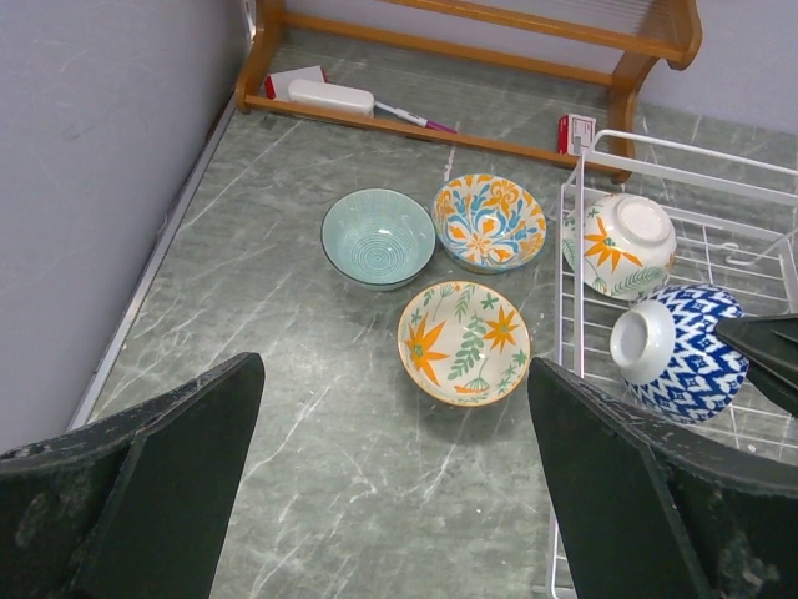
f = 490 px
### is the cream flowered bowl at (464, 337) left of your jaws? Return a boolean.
False

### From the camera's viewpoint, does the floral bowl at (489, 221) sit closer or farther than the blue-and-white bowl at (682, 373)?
farther

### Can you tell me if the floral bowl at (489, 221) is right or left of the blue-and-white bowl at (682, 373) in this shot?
left

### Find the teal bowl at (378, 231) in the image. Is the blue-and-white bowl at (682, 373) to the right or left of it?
right

